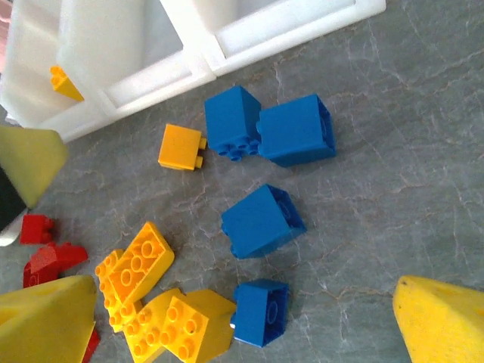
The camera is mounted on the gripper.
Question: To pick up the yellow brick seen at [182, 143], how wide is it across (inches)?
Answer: Roughly 1.1 in

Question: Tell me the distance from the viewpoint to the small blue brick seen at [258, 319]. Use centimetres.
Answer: Roughly 16.6 cm

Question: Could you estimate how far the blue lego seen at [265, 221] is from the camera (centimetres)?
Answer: Roughly 17.6 cm

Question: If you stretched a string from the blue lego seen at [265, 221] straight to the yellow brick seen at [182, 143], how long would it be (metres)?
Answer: Roughly 0.103 m

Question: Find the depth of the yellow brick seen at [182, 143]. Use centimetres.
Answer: Roughly 23.7 cm

